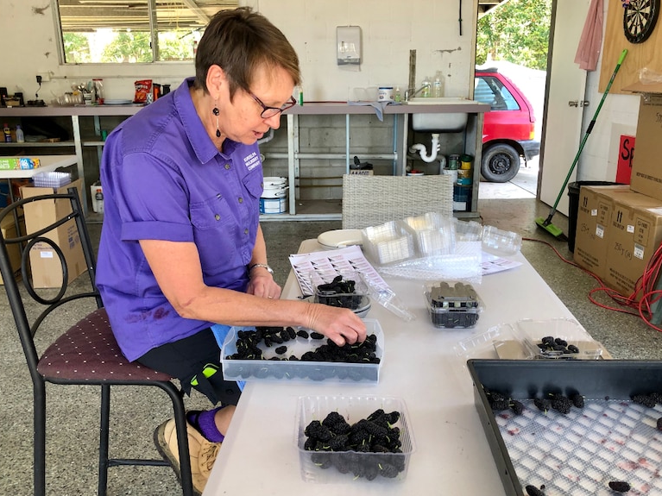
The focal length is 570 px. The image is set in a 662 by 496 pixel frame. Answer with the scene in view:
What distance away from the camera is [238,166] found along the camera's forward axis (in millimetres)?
1508

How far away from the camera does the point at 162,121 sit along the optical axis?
1283 millimetres

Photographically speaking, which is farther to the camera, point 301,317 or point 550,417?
point 301,317

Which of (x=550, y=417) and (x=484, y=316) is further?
(x=484, y=316)

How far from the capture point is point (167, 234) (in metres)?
1.20

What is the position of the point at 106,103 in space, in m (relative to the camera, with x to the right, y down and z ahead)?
(-2.07, -1.33, 5.36)

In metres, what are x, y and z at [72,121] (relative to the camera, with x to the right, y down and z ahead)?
(-2.54, -1.25, 5.71)

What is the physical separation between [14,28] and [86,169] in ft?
4.75

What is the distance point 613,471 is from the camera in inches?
33.1

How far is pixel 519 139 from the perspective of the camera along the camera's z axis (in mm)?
6836

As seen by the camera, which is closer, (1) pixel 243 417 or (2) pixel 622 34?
(1) pixel 243 417

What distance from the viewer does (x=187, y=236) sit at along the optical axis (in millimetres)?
1222

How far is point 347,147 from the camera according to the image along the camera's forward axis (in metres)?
5.25

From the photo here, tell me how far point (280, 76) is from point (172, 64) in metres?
4.86

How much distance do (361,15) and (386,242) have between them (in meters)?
4.33

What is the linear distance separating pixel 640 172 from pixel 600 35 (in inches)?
65.9

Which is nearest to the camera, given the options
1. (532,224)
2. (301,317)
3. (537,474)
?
(537,474)

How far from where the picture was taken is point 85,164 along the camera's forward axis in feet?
19.5

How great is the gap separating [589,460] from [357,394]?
394 millimetres

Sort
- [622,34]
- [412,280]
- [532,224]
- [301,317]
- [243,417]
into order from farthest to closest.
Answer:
[532,224], [622,34], [412,280], [301,317], [243,417]

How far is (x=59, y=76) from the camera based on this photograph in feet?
18.5

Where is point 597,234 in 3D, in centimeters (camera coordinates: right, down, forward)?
(171, -9, 365)

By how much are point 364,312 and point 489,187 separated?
5.70 m
